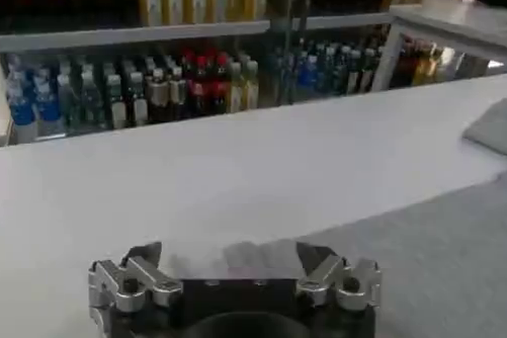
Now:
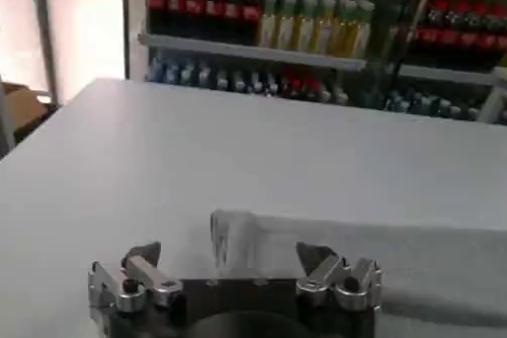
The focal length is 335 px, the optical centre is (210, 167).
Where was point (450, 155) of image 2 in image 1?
[490, 143]
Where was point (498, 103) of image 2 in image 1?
[399, 41]
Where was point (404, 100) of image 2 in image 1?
[310, 54]
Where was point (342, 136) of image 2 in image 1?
[368, 157]
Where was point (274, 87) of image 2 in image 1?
[178, 70]
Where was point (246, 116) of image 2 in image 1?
[227, 167]
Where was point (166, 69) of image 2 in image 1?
[33, 77]
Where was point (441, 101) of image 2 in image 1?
[342, 47]
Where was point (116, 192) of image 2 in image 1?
out of view
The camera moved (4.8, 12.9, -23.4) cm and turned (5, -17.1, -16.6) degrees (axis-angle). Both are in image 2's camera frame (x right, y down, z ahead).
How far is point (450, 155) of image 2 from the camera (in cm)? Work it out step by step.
Same point in image 1: (490, 143)
Lens distortion: small
Without the rotation = (490, 143) rotated by (-5, 17.1, 16.6) degrees = (716, 302)
Shift in x = 716 - 450 = 266 px
Pixels from centre = 716 - 210 = 506 px
Depth = (focal length × move right - pixels from centre × move ahead) / shift = (335 × 4.8 - 506 × (-23.4)) / 266 = (1608 - (-11840.4)) / 266 = 13448.4 / 266 = 50.6 cm
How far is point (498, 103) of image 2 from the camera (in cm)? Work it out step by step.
Same point in image 1: (399, 41)
Lens distortion: small
Without the rotation = (399, 41) rotated by (-5, 17.1, 16.6) degrees = (589, 133)
Shift in x = 589 - 498 = 91 px
Pixels from centre = 589 - 210 = 379 px
Depth = (focal length × move right - pixels from centre × move ahead) / shift = (335 × 4.8 - 379 × (-23.4)) / 91 = (1608 - (-8868.6)) / 91 = 10476.6 / 91 = 115.1 cm
